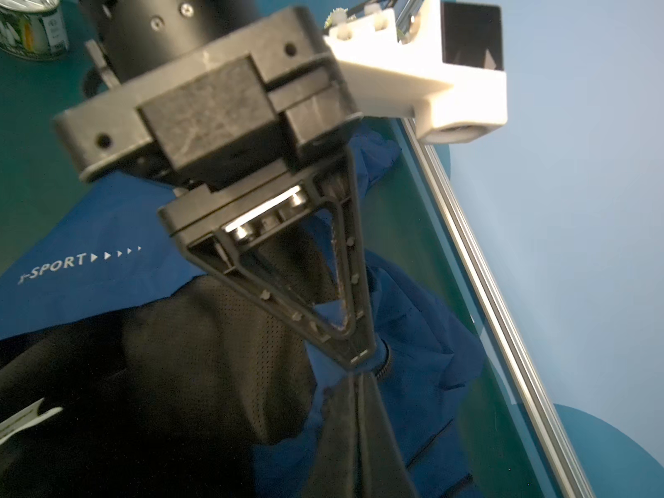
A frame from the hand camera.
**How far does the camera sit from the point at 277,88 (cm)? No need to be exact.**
Roughly 7 cm from the viewpoint.

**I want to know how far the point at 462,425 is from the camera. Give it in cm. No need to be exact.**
The point at 462,425 sits about 45 cm away.

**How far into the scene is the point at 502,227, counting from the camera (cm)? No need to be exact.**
I'd say 50 cm.

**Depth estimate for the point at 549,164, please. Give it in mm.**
426 mm from the camera.

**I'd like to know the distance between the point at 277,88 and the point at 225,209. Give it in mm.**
Straight line: 42 mm.

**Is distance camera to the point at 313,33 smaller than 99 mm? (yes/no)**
yes

